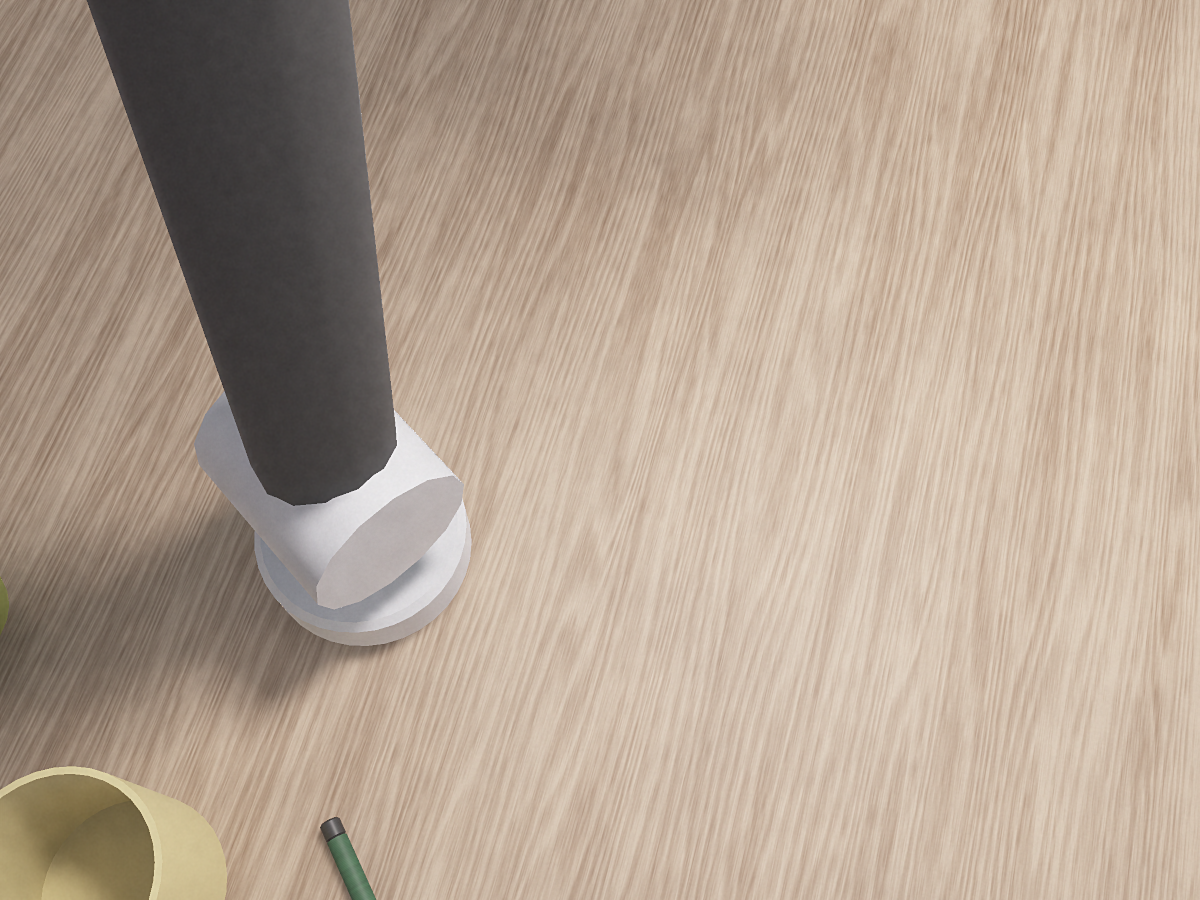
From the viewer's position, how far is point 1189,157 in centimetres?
72.6

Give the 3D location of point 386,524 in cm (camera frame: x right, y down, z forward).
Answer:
(-9.0, 3.1, 49.5)

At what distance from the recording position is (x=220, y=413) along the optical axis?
0.502 metres

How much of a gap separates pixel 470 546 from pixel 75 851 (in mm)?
236

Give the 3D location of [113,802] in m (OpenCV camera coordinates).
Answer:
(-0.232, 0.168, 0.564)

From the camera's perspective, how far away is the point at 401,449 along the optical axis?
499mm

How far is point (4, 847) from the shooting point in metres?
0.512

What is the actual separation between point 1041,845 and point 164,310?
54.7 cm

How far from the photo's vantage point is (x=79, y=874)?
0.556 m

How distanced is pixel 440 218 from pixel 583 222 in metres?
0.085

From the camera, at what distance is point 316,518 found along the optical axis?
48.3cm

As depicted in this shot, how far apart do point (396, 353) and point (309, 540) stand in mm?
207

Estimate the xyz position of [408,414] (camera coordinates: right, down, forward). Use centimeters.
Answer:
(-10.6, -2.0, 65.5)

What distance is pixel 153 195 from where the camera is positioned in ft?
2.333

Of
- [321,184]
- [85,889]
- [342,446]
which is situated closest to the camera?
[321,184]

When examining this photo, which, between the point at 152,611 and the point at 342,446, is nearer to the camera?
the point at 342,446

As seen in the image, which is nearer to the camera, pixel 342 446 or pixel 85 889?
pixel 342 446

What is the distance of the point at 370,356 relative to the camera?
416 millimetres

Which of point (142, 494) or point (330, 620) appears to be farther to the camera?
point (142, 494)

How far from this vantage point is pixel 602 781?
0.578 meters

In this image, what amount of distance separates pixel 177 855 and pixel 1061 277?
55.9 cm

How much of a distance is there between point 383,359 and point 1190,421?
0.464 m

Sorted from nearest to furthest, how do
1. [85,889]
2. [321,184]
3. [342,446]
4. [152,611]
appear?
[321,184] → [342,446] → [85,889] → [152,611]
